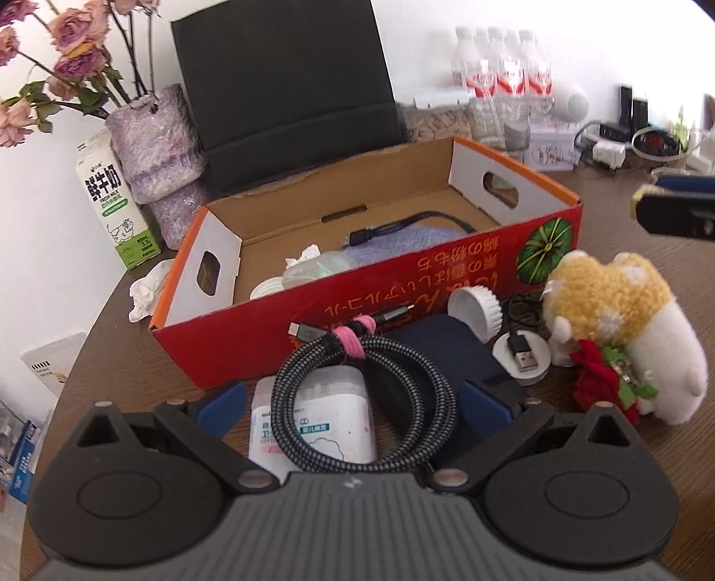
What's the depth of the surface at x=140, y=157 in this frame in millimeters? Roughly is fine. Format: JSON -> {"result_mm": 350}
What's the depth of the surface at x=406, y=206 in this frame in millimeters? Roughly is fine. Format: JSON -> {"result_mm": 401}
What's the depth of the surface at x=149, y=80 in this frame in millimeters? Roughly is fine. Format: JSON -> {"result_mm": 305}
